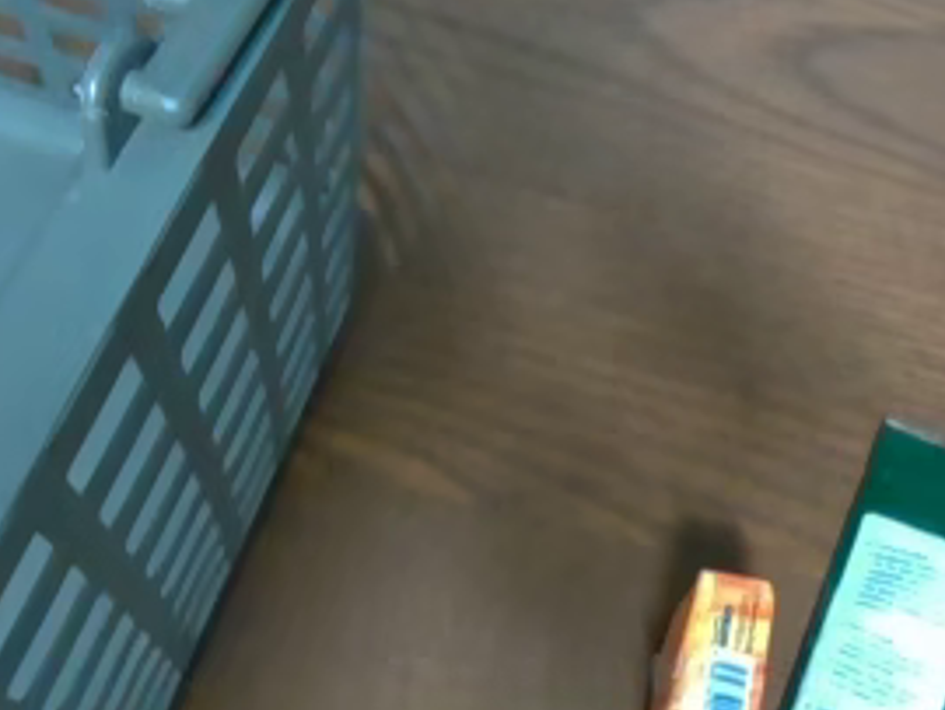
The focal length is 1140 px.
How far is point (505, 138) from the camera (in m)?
0.501
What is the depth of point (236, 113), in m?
0.219
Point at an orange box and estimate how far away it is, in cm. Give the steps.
Location: (708, 673)
Edges: (655, 688), (762, 705)
Span in the image = √((762 - 655)² + (705 - 688)²) = 108 px
Actual span ≈ 3.5 cm
Distance from the camera = focal length · actual span / span in the image = 1140 · 3.5 / 108 = 36.9 cm
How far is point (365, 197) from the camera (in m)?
0.480
